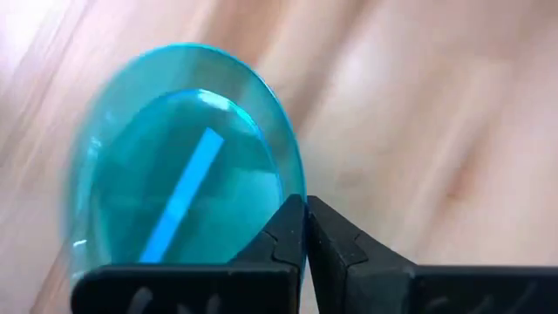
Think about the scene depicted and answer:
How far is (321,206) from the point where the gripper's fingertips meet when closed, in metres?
0.018

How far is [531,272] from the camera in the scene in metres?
0.035

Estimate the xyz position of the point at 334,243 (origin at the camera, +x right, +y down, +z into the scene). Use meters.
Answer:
(0.013, 0.020, 0.067)

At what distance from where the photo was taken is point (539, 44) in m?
0.183

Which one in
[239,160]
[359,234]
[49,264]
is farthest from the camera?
[49,264]

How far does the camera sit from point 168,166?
0.151m

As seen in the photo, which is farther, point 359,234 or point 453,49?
point 453,49

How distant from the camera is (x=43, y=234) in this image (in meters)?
0.181

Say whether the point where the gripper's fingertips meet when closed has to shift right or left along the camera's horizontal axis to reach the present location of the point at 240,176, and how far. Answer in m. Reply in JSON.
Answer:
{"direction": "left", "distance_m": 0.031}

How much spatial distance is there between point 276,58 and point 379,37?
70 millimetres

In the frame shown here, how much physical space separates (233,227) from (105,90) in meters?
0.124

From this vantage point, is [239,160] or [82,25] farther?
[82,25]

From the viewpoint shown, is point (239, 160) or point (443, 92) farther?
point (443, 92)

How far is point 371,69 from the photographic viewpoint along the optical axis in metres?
0.186

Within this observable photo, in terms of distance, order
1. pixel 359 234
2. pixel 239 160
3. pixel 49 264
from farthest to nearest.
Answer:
pixel 49 264, pixel 239 160, pixel 359 234

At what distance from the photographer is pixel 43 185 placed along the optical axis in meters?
0.181

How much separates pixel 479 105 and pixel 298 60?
4.99 inches

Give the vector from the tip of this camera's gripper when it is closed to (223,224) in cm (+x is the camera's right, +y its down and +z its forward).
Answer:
(-3.9, 1.4, 3.3)

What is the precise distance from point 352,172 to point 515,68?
5.10 inches

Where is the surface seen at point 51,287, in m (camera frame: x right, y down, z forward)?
(-0.149, 0.083, 0.181)

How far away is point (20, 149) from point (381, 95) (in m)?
0.238

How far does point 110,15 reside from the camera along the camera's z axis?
0.599 feet

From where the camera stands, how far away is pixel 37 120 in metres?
0.182

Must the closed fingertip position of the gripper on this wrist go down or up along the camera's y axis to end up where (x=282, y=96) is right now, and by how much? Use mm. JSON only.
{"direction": "up", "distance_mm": 60}

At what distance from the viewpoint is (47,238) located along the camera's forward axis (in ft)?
0.595

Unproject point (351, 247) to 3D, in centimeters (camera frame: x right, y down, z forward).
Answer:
(1.6, 2.0, 6.5)
